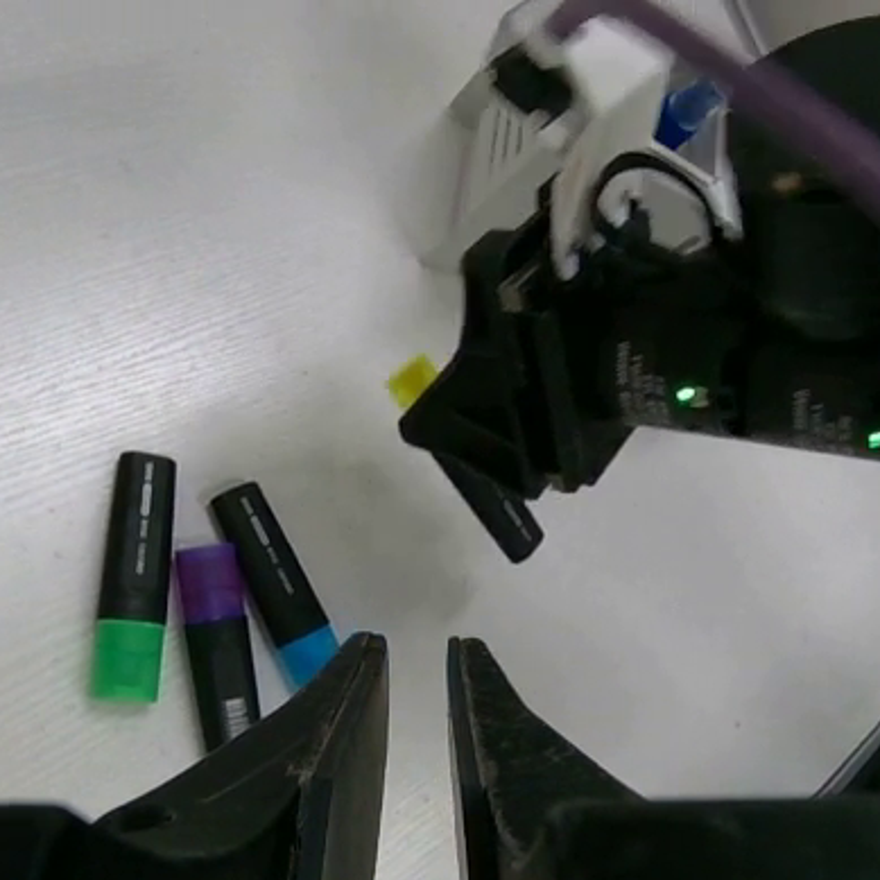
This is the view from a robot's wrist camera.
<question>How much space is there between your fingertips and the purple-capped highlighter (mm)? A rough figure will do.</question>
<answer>242 mm, roughly.</answer>
